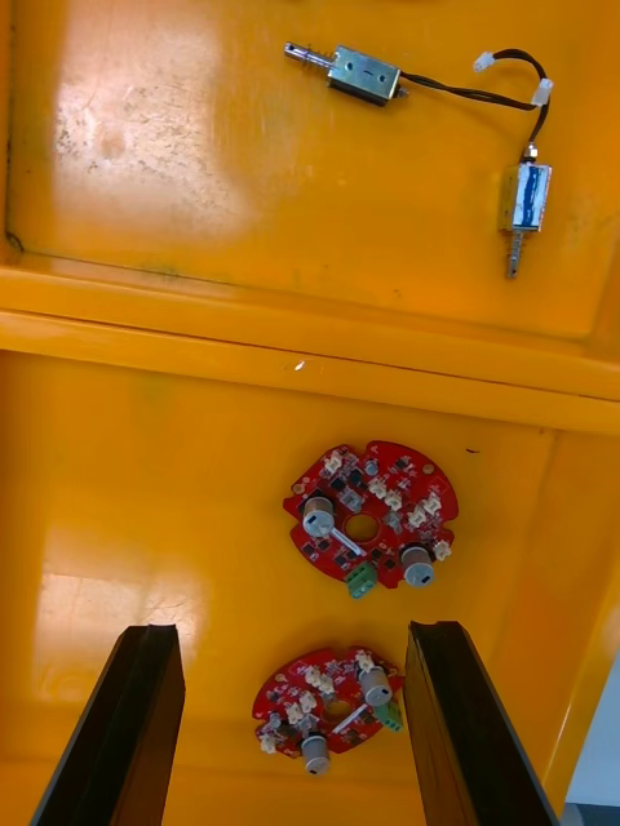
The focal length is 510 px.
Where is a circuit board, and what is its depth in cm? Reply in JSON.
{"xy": [406, 497], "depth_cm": 27.3}
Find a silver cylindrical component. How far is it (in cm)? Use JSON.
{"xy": [315, 753], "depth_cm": 30.4}
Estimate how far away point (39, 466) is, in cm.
27.1
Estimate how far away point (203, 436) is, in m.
0.271
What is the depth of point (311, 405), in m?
0.269
